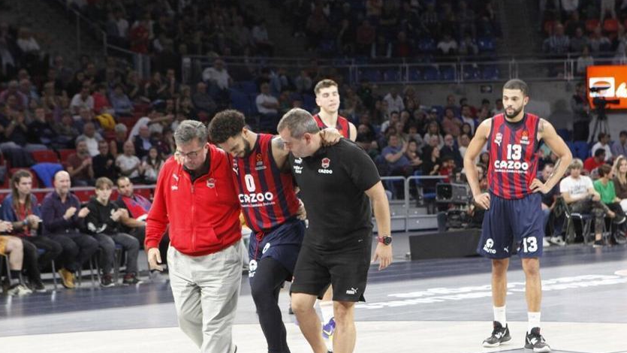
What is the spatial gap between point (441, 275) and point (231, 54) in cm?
1164

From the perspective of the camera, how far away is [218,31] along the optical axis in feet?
80.9

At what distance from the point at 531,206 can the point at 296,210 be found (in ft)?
7.19

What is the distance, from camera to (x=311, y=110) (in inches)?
909

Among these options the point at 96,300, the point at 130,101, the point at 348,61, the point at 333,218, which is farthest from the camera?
the point at 348,61

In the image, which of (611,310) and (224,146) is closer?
(224,146)

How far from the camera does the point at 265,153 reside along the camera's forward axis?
22.8 feet

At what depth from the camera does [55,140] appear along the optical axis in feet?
57.2

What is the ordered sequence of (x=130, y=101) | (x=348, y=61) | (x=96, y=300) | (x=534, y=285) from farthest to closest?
(x=348, y=61), (x=130, y=101), (x=96, y=300), (x=534, y=285)

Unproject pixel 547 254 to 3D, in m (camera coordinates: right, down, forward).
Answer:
(3.47, 1.16, 16.99)

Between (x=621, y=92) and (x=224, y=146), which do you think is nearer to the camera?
(x=224, y=146)

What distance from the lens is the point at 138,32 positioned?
23.4 meters

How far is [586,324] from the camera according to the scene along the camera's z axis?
960cm

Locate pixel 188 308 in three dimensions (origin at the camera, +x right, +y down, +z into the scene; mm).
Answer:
(-775, 819, 7118)

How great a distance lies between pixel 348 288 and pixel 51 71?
46.6ft

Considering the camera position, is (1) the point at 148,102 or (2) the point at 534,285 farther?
(1) the point at 148,102

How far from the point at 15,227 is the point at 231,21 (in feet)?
44.2

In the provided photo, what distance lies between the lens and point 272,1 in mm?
28673

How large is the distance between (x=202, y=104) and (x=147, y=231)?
14.0 metres

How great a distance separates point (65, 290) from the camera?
1348 cm

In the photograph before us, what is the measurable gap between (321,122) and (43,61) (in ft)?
39.6

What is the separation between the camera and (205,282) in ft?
22.9

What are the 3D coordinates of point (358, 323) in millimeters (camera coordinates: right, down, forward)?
(395, 1286, 10031)
